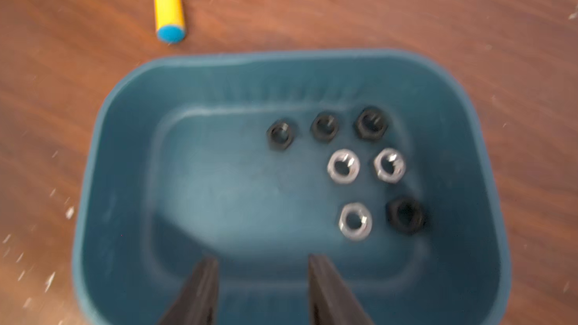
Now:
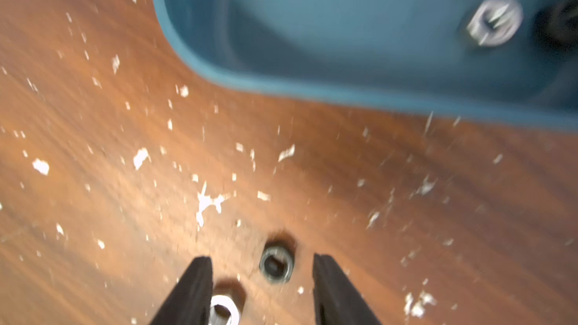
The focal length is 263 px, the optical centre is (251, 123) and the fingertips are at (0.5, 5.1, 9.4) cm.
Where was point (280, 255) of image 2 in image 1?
out of view
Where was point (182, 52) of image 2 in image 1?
[95, 323]
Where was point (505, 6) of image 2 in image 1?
[359, 210]
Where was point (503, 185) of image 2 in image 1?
out of view
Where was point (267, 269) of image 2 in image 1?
out of view
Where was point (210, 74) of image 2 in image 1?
out of view
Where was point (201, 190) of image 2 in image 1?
out of view
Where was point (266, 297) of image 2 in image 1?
out of view
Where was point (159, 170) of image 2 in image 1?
out of view
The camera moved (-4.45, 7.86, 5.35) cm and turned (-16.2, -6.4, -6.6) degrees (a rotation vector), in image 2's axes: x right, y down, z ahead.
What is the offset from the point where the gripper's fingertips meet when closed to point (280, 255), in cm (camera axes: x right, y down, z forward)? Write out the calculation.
In image 1: out of view, so can't triangulate
Depth by eye ≈ 16.7 cm
Right of the camera ≈ 1.8 cm
Down from the camera ≈ 7.8 cm
Offset = (right, down, depth) - fingertips = (1.8, 7.8, 16.7) - (0.5, 5.1, 9.4) = (1.3, 2.7, 7.3) cm
Between the fingers? no
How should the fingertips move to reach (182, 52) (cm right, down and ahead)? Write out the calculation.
In image 1: (95, 323)
Lens distortion: small, but non-square pixels can throw off triangulation
Depth by eye ≈ 12.2 cm
Right of the camera ≈ -3.2 cm
Down from the camera ≈ -3.1 cm
Offset = (right, down, depth) - fingertips = (-3.2, -3.1, 12.2) - (0.5, 5.1, 9.4) = (-3.7, -8.2, 2.8) cm
Between the fingers? no
